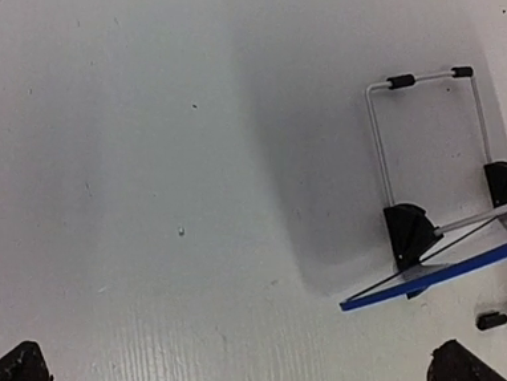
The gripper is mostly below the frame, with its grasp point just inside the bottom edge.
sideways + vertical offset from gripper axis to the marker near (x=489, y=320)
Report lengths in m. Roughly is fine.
The gripper should go 0.23 m to the right and 0.22 m down.

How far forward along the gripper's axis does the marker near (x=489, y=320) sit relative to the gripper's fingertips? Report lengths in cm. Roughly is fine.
About 19 cm along the axis.

